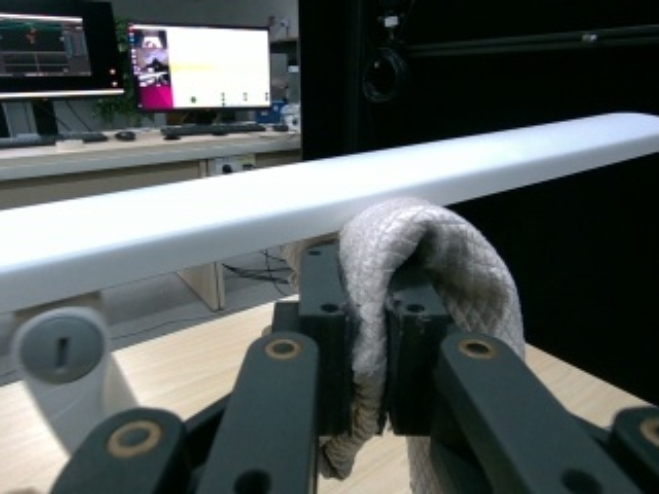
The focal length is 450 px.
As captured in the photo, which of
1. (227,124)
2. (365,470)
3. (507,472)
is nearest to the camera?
(507,472)

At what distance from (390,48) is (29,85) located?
135.9cm

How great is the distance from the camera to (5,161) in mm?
1357

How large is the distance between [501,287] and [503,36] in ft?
4.330

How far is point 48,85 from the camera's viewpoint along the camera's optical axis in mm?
1704

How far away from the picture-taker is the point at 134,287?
222.8 centimetres

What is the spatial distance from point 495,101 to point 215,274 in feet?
4.275

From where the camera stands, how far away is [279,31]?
599.0cm

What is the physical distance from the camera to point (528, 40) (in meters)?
1.141

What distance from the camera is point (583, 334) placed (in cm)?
122.7

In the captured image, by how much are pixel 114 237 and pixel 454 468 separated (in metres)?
0.069

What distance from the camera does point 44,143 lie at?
1577mm

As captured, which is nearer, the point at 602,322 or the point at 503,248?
the point at 602,322

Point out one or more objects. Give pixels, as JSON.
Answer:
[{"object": "cloth", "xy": [429, 256]}, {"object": "light bar", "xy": [295, 206]}]

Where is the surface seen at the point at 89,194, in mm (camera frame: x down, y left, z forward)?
(-184, 840, 1536)

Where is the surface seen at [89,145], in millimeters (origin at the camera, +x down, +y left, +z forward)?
(-373, 878, 1606)

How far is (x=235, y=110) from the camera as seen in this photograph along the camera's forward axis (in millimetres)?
2100

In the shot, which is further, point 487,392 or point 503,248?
point 503,248
